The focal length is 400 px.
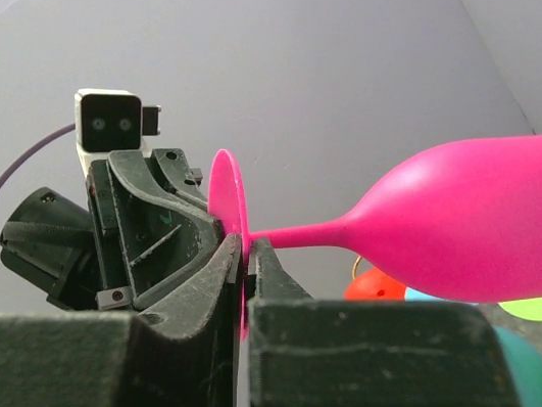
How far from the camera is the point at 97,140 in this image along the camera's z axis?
272 mm

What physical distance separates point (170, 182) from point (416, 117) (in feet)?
1.96

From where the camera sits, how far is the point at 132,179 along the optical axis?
23.1 cm

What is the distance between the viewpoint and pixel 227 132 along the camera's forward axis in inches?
26.40

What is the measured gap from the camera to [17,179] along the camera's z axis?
0.66m

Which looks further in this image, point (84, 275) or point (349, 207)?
point (349, 207)

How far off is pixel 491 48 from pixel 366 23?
24.0 centimetres

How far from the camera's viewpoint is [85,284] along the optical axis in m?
0.30

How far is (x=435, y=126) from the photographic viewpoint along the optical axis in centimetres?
73.4

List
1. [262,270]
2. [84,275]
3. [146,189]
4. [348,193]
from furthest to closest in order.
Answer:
1. [348,193]
2. [84,275]
3. [146,189]
4. [262,270]

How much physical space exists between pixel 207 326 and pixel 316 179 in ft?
2.16

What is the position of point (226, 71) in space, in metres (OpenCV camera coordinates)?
(-0.074, -0.217, 0.651)

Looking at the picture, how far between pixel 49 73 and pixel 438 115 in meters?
0.66

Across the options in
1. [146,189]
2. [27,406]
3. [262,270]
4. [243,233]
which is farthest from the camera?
[146,189]

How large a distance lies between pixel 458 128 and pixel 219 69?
0.45 metres

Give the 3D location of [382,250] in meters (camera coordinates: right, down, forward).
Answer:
(0.044, 0.019, 0.162)

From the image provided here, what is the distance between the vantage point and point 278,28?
2.133 ft

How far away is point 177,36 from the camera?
0.63 m

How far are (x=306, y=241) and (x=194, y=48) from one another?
0.56 m

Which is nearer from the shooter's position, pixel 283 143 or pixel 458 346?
pixel 458 346

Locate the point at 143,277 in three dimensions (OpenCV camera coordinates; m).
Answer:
(-0.070, 0.040, 0.219)

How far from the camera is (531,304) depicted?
0.29m

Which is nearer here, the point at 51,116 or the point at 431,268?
the point at 431,268
